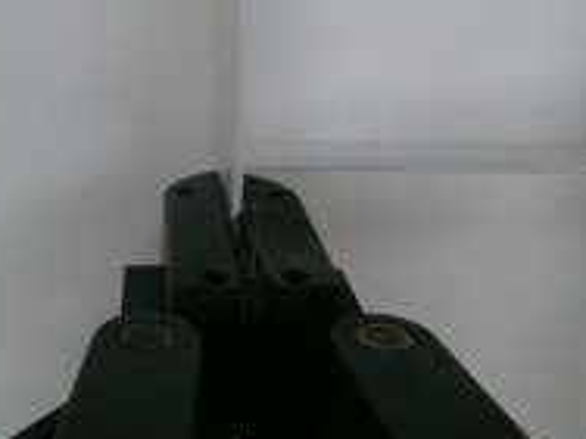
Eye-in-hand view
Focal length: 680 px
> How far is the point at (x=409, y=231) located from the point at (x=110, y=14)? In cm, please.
9.6 centimetres
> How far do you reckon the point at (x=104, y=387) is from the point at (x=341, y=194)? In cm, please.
12.3 centimetres
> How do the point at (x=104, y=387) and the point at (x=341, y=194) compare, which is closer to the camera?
the point at (x=104, y=387)
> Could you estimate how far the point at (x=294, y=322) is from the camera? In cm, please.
8.5 centimetres
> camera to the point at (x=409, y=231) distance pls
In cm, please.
18.6 centimetres
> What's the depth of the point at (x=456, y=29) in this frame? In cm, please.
17.9 centimetres
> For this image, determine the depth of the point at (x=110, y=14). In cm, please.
16.4 centimetres
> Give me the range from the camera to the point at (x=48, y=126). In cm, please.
16.6 centimetres
